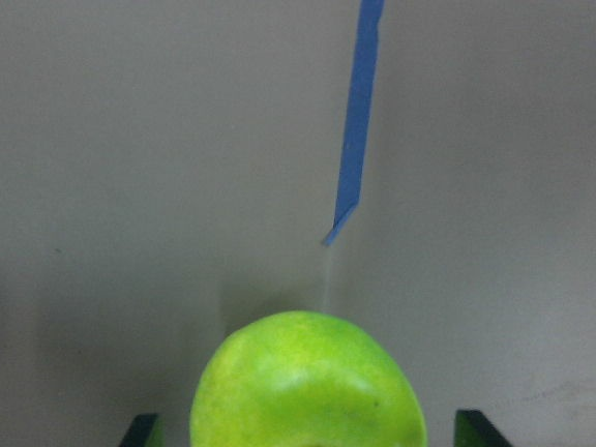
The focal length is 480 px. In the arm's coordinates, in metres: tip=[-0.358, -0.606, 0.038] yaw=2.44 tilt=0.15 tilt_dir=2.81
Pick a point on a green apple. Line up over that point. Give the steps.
Green apple: pixel (304, 411)
Where the gripper would land: (304, 422)
Gap right in the image ≈ -0.002 m
Gap up in the image ≈ 0.009 m
Image right, in the arm's axes = (cos(yaw), sin(yaw)) = (cos(2.44), sin(2.44)) = (-0.764, 0.645)
Image up, in the arm's axes = (-sin(yaw), cos(yaw)) = (-0.645, -0.764)
Move = gap right × image right + gap up × image up = -0.002 × (-0.764, 0.645) + 0.009 × (-0.645, -0.764) = (-0.004, -0.008) m
Target = tip + move = (-0.358, -0.606) + (-0.004, -0.008) = (-0.362, -0.614) m
Distance to move = √((-0.004)² + (-0.008)²) = 0.009 m
Lined up to begin with (within 0.02 m)? 0.009 < 0.02, so yes
